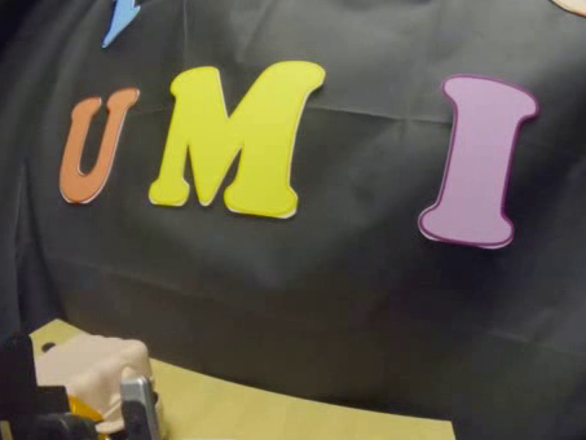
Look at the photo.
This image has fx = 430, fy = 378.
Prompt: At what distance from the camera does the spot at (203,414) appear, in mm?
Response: Somewhere near 692 millimetres.

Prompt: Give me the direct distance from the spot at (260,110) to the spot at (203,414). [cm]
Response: Close to 63.2 centimetres.

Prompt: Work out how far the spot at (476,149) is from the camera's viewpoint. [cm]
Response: Roughly 68.0 centimetres from the viewpoint.

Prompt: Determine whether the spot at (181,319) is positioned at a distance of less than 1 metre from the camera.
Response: Yes

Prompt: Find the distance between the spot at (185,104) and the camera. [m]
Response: Approximately 0.836 metres.

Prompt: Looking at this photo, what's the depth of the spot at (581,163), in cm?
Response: I'd say 64.8 centimetres.

